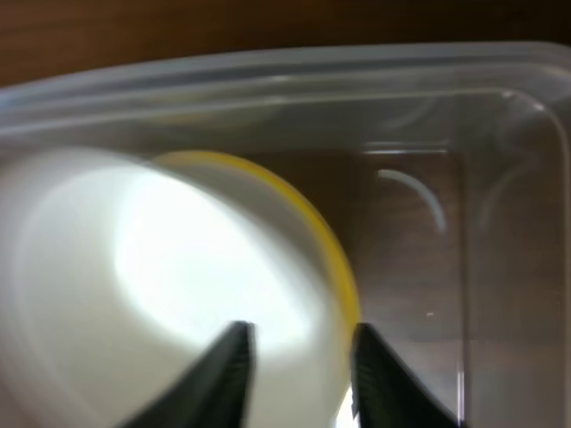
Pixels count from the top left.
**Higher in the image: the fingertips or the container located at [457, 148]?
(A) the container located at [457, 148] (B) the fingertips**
(A)

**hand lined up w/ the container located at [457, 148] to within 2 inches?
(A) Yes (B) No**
(B)

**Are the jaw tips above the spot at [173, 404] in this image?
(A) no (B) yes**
(B)

